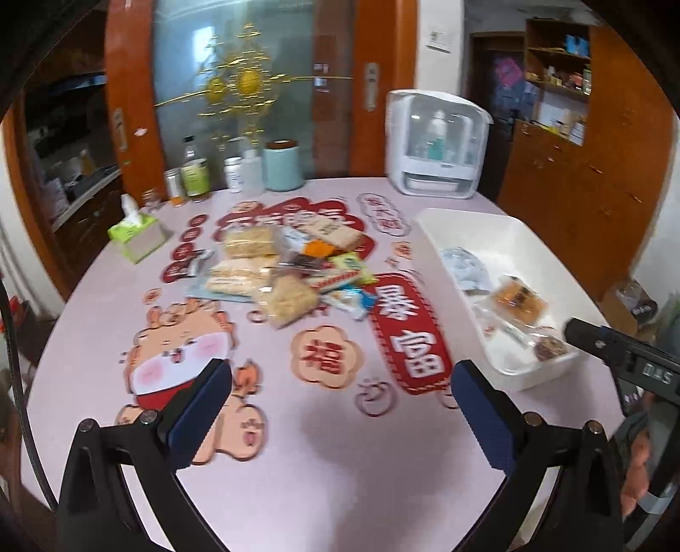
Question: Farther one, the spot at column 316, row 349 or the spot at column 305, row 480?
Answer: the spot at column 316, row 349

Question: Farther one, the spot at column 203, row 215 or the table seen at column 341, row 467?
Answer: the spot at column 203, row 215

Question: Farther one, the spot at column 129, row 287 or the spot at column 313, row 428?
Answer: the spot at column 129, row 287

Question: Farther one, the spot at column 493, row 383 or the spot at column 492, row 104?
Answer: the spot at column 492, row 104

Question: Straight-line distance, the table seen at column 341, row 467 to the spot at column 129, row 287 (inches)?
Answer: roughly 19 in

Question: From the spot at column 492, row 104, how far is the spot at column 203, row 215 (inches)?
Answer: roughly 128 in

